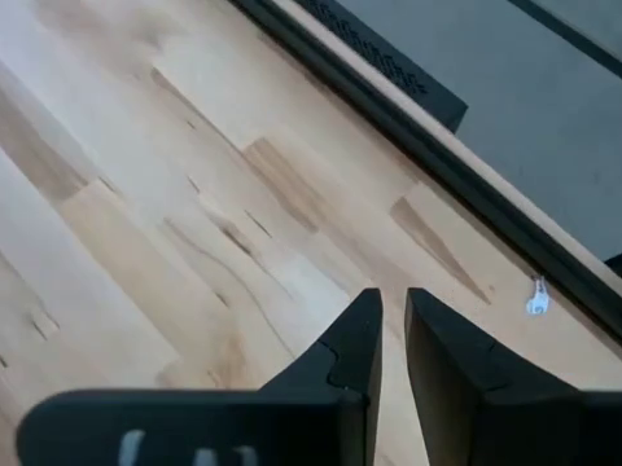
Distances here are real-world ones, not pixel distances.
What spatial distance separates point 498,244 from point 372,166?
117 mm

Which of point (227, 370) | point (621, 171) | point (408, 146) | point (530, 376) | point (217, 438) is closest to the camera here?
point (217, 438)

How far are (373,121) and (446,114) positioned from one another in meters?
0.405

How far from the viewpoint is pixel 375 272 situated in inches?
11.83

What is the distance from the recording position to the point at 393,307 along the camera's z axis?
291mm

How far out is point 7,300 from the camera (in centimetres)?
30.6

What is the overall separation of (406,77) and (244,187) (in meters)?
0.527

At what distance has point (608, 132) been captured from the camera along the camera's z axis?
1.302 metres

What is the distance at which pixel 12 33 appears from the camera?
0.395m

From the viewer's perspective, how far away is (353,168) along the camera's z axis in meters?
0.334

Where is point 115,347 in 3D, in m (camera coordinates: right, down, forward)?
(-0.129, 0.076, 0.291)

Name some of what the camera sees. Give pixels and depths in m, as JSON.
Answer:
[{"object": "black frame rail", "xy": [445, 161], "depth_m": 0.322}]

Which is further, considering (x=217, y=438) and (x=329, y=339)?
(x=329, y=339)

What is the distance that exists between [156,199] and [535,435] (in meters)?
0.324

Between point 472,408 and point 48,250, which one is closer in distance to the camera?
point 472,408

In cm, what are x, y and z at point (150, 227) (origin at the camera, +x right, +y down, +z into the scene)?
(-11.7, -0.4, 32.3)

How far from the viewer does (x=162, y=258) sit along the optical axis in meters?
0.313

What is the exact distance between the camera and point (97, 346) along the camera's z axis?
0.958 ft
